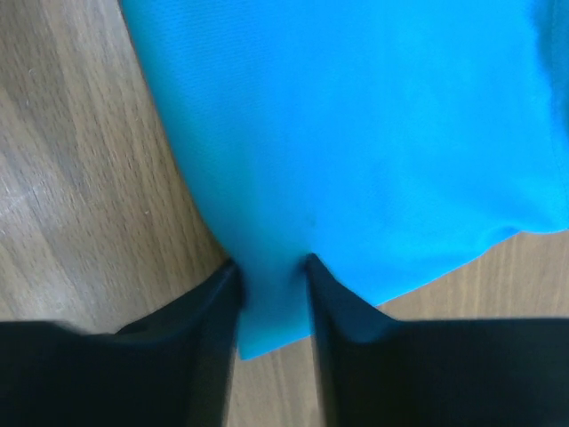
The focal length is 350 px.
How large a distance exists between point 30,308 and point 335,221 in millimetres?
126

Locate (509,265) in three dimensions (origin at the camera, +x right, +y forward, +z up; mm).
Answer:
(143, 221, -32)

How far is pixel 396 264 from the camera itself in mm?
176

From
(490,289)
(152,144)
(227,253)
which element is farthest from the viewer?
(490,289)

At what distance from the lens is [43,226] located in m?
0.12

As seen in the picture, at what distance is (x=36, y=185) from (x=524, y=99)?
0.21m

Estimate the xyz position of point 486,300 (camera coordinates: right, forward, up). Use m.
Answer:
(0.129, 0.223, -0.055)

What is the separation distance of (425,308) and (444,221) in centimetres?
6.0

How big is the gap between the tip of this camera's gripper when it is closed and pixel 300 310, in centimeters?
3.0

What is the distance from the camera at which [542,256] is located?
0.23 metres

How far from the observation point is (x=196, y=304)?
0.09m

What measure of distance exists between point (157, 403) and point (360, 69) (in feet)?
0.43

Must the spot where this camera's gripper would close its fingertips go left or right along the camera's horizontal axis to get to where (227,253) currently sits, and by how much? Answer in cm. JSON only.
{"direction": "left", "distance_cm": 2.0}

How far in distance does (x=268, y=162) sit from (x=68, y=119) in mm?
72

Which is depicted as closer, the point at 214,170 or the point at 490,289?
the point at 214,170

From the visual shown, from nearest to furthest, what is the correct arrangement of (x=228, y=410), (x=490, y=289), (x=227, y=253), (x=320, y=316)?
(x=320, y=316) < (x=227, y=253) < (x=228, y=410) < (x=490, y=289)

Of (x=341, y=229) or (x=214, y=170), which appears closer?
(x=214, y=170)

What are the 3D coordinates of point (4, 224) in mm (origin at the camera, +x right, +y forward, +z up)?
(-98, 120, -3)

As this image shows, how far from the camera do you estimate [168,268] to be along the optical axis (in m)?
0.14

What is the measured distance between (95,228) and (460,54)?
0.547 ft

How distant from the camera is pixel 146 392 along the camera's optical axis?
5.7 cm

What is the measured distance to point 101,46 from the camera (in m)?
0.12

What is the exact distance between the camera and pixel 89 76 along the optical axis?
11.6 cm

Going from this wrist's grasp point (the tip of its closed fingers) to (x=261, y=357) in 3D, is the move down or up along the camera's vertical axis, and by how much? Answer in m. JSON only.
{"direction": "down", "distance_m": 0.051}

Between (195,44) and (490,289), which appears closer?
(195,44)

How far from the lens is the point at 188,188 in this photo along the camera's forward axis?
0.14 m

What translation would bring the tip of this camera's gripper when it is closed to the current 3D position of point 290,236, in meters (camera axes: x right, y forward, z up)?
(0.008, 0.002, 0.011)
